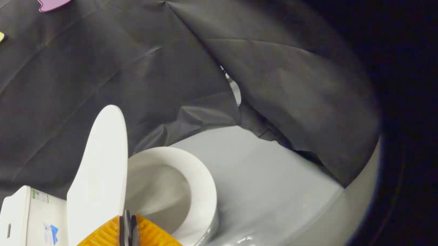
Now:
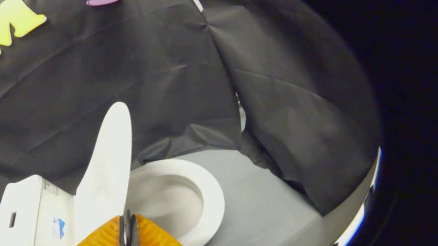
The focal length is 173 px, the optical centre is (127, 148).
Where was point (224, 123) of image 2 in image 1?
[216, 99]
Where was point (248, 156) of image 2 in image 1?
[251, 130]
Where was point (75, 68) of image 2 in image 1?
[46, 74]
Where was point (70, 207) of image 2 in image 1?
[63, 212]
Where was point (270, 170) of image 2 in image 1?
[277, 142]
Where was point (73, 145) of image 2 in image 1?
[67, 150]
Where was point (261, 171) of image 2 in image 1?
[267, 145]
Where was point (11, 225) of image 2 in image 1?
[8, 236]
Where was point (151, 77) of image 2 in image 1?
[125, 67]
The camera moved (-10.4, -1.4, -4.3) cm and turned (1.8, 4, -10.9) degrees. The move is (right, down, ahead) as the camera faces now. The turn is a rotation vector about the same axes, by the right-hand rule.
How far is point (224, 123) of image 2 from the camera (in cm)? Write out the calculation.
Same point in image 1: (216, 99)
Lens distortion: too large to triangulate
Depth ~ 93.4 cm
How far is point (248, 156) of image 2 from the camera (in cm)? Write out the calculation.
Same point in image 1: (251, 130)
Lens distortion: too large to triangulate
Depth ~ 84.1 cm
